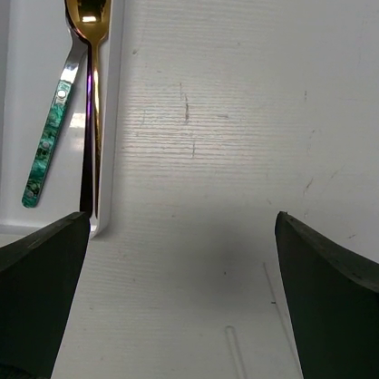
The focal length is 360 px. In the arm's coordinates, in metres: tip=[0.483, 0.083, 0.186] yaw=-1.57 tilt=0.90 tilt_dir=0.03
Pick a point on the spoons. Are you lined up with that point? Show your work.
Spoons: pixel (85, 15)
Where the gripper would land if lowered vertically: (195, 203)
Error right in the image ≈ -0.090 m
Error up in the image ≈ 0.156 m
Image right, in the arm's axes = (cos(yaw), sin(yaw)) = (cos(-1.57), sin(-1.57)) = (0.001, -1.000)
Image up, in the arm's axes = (-sin(yaw), cos(yaw)) = (1.000, 0.001)
Move = error right · image right + error up · image up = -0.090 · (0.001, -1.000) + 0.156 · (1.000, 0.001) = (0.156, 0.090) m
Target = tip + move = (0.483, 0.083) + (0.156, 0.090) = (0.639, 0.173) m
Distance to move = √(0.156² + 0.090²) = 0.180 m
Lined up (within 0.02 m)? 0.180 ≥ 0.02, so no
